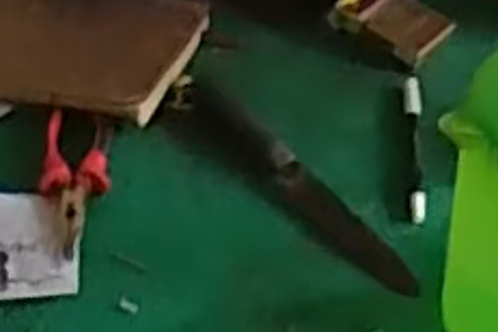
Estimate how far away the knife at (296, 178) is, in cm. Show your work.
Edge pixels: (186, 88), (418, 294)
Real size across the line of sight ≈ 23.0 cm
Apparent size = √((418 − 186)² + (294 − 88)²) = 310 px
Focal length ≈ 1210 px
Distance = focal length × real size / apparent size = 1210 × 23.0 / 310 = 89.8 cm
